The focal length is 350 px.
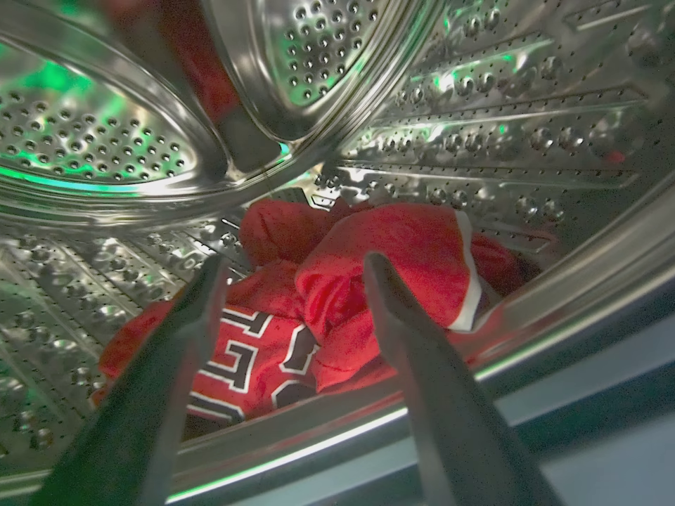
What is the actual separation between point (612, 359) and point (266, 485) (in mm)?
147

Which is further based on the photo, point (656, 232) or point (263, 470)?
point (263, 470)

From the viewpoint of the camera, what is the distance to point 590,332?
5.22 inches

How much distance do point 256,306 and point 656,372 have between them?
172 millimetres

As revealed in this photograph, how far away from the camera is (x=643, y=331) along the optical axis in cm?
12.2

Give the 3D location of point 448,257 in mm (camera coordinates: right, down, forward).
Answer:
(53, 2, 176)

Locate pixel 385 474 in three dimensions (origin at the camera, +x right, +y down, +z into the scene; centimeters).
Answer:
(2.0, 9.6, 15.4)

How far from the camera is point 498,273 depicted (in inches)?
7.11

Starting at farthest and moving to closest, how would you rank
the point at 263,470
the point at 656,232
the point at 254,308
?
the point at 254,308 > the point at 263,470 > the point at 656,232

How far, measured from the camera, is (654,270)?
0.400 ft

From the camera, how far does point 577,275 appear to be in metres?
0.145

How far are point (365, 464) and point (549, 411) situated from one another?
0.077m

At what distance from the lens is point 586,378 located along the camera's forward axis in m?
0.130

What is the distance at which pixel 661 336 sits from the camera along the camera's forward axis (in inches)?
4.64

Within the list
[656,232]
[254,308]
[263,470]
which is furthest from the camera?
[254,308]

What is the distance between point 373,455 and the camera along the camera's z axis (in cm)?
15.8

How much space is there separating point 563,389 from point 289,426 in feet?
0.389

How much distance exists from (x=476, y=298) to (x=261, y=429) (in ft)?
0.402

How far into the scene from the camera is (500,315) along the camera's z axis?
0.164 m

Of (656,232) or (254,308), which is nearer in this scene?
(656,232)

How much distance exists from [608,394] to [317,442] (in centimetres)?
11.7

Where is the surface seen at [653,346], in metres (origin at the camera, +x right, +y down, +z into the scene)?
(0.102, 0.030, 0.119)
